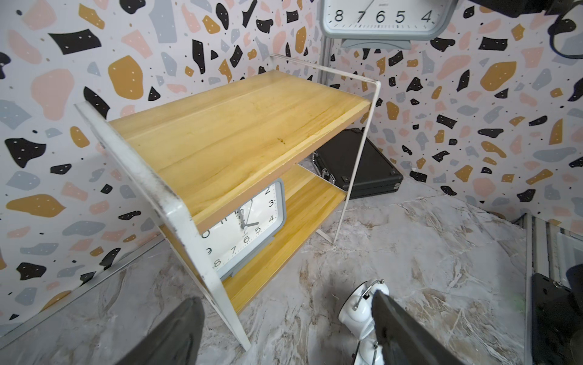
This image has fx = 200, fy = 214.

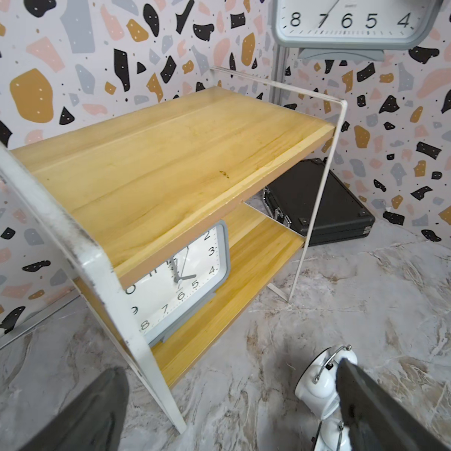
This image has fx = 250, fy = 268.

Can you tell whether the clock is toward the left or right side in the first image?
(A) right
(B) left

(A)

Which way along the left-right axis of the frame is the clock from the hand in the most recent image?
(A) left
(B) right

(B)

